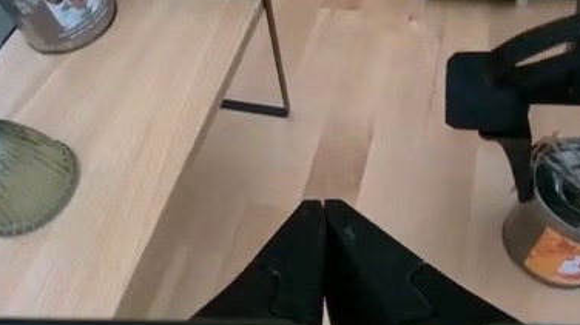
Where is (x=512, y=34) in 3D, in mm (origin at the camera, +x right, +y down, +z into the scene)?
(235, -135, 525)

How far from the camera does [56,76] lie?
362 millimetres

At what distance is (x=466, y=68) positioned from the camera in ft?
0.987

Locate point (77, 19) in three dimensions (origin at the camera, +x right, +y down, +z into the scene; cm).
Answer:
(-15.7, -10.6, 35.8)

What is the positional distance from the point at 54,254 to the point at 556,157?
32.7 cm

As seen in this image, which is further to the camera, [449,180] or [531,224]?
[449,180]

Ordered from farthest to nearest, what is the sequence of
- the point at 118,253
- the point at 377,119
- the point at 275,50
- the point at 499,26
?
the point at 499,26 > the point at 377,119 > the point at 275,50 > the point at 118,253

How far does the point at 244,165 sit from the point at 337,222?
1.270 feet

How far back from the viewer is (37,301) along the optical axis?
27.0 cm

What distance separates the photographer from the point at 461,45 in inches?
20.72

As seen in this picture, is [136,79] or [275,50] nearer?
[136,79]

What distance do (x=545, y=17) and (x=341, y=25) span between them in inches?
8.52

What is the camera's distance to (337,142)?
478 mm

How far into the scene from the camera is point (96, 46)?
14.76 inches

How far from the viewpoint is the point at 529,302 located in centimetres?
38.1

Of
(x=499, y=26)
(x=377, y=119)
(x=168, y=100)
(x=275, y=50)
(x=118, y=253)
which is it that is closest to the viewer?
(x=118, y=253)

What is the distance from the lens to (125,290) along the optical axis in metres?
0.268

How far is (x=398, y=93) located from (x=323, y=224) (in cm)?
43.0

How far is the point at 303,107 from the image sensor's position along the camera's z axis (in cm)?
50.6

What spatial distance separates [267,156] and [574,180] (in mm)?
254

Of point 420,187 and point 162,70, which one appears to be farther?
point 420,187

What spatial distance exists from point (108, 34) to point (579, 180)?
0.355 meters

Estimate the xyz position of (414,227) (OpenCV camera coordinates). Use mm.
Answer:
(103, 54, 424)
